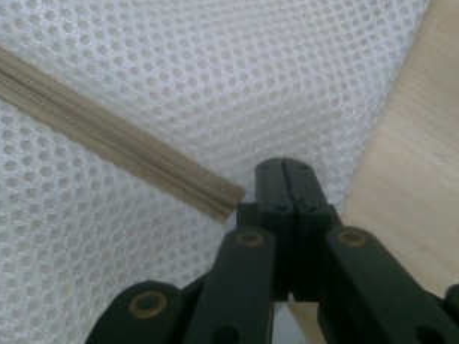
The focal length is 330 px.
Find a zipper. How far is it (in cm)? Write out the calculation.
Position in the image: (82, 135)
Edges: (69, 136), (90, 100)
Span in pixels = sqrt((90 - 69)**2 + (136 - 100)**2) = 42 px
Real span ~ 1.3 cm
Depth = focal length * real span / span in pixels = 330 * 1.3 / 42 = 10.2 cm
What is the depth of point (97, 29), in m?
0.10
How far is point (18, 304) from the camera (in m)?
0.10
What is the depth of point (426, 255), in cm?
13.7
